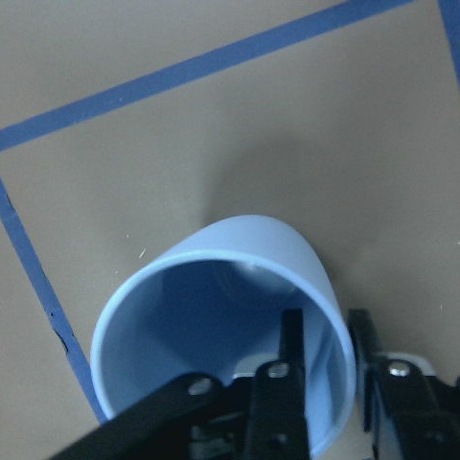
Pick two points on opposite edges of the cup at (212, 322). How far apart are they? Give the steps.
Real size ~ 7.4 cm
Endpoints: (108, 302), (352, 349)
Size in pixels = sqrt((352 - 108)**2 + (349 - 302)**2) = 248 px
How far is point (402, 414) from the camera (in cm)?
9.0
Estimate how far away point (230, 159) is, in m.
0.22
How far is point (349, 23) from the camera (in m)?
0.20
